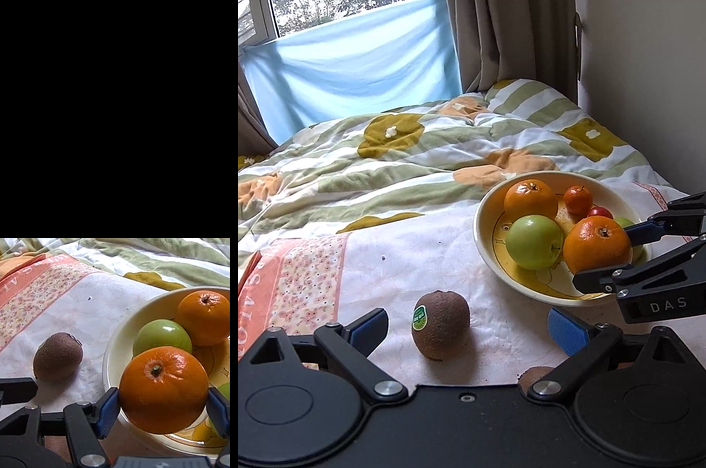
lens-to-point [9, 285] distance	0.442 meters
point [187, 299] depth from viewpoint	0.225 meters
depth at point [202, 373]	0.122 meters
distance point [103, 443] to point [160, 353]	0.120 meters
nearer of point [201, 433] and point [160, 353]	point [160, 353]
camera range to point [103, 443]	0.207 meters
measured depth of point [170, 238]	0.729 meters
3D distance between point [201, 433] and point [170, 238]	0.725 meters
